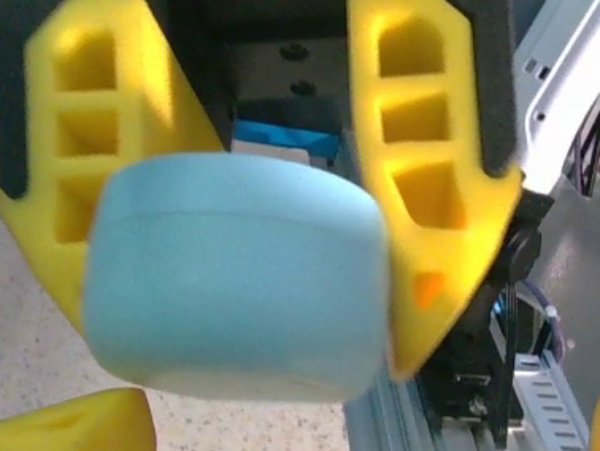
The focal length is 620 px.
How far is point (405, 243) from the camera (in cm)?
9.3
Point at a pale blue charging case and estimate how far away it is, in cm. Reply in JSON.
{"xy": [235, 280], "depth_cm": 6.6}
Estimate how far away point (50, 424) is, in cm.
7.6
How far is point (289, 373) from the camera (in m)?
0.07
